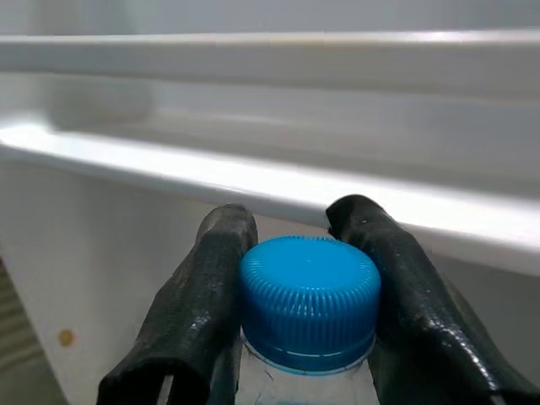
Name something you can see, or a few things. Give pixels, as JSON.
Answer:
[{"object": "door shelf", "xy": [252, 173]}]

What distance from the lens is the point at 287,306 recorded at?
6.0 centimetres

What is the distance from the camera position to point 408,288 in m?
0.061

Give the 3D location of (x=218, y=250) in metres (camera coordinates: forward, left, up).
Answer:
(0.069, 0.011, -0.010)

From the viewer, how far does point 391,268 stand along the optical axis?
0.065 meters

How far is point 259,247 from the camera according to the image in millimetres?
76

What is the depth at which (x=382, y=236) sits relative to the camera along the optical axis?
7.3 centimetres

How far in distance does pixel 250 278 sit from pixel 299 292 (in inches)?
0.40

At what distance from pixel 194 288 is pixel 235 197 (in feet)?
0.213

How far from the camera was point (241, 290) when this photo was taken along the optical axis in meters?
0.065

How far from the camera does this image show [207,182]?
0.426 ft

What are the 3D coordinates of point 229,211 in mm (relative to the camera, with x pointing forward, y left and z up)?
(93, 11, -3)

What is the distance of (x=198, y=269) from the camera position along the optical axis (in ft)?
0.212
